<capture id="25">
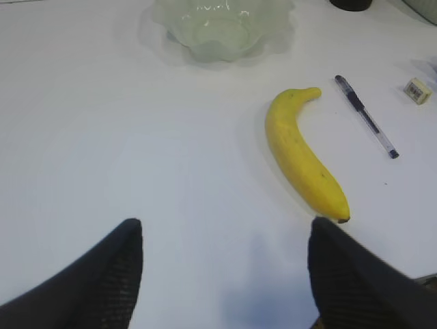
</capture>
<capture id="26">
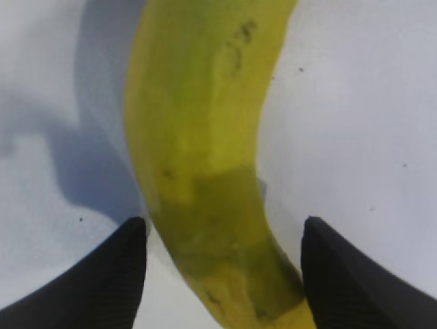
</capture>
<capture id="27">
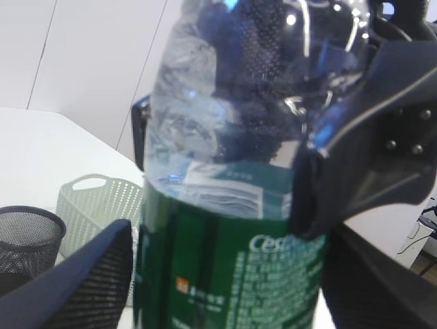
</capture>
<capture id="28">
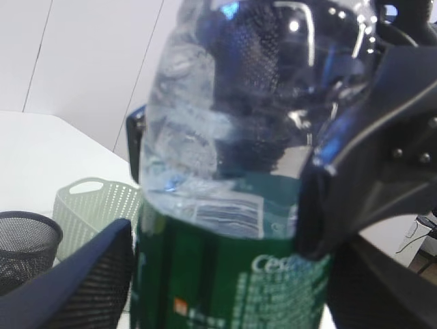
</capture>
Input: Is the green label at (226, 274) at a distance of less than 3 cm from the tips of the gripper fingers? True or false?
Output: false
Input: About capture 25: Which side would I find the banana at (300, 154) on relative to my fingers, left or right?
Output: right
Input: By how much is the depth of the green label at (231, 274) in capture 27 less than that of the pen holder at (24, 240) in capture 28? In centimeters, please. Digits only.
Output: 31.3
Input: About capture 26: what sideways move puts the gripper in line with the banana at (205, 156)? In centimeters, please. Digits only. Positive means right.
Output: -0.5
